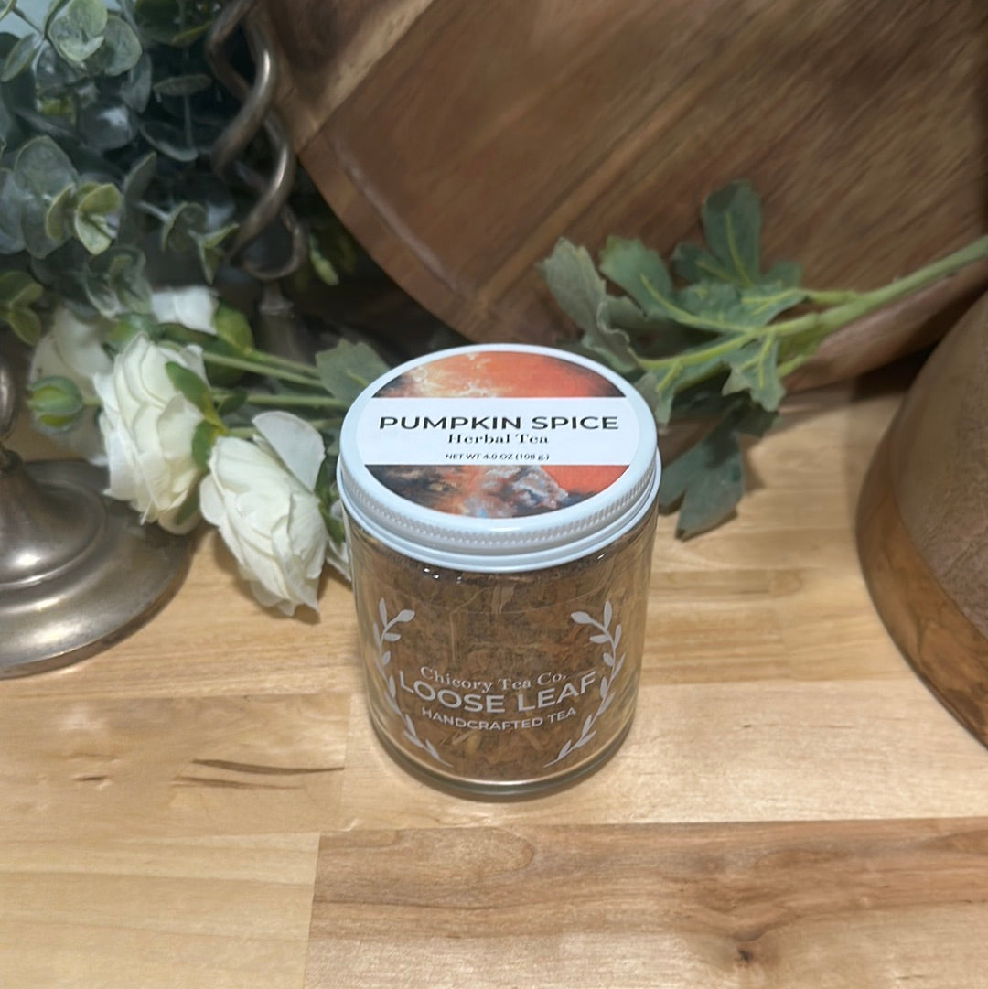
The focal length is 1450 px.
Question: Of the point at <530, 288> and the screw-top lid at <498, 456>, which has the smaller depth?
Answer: The screw-top lid at <498, 456>

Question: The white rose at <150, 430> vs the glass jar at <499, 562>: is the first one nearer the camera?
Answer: No

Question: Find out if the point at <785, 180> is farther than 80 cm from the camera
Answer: No

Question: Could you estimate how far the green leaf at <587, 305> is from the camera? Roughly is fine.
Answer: 41 cm

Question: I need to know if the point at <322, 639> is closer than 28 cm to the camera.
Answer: No

